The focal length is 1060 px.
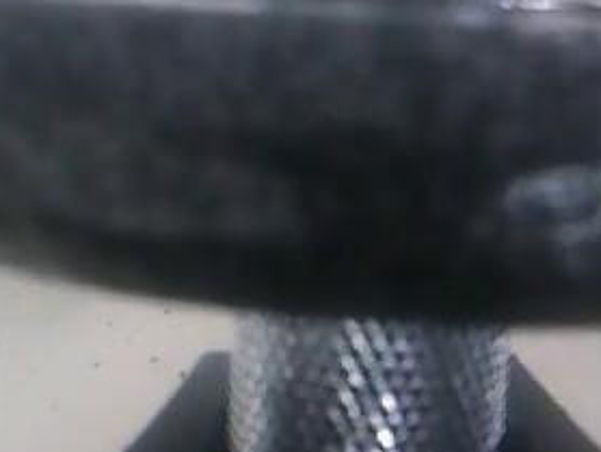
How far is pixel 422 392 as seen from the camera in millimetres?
94

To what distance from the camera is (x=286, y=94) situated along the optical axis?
2.92 inches

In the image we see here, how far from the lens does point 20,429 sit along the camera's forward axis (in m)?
0.24

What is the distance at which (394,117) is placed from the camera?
0.240ft

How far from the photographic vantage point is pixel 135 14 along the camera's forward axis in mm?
78

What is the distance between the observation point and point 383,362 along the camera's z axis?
3.68 inches

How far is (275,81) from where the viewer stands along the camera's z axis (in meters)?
0.07

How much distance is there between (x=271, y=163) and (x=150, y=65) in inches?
0.45

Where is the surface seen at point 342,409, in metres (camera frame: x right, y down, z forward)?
(0.004, 0.016, 0.094)

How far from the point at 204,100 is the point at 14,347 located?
18.1 cm

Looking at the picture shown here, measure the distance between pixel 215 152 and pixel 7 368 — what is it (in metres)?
0.18

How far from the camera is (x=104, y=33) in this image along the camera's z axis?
79 mm

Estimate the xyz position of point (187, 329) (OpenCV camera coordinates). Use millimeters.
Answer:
(-26, 23, 244)

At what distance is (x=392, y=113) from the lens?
0.07 metres

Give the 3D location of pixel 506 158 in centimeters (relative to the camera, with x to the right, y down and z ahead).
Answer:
(1.5, -0.5, 7.4)
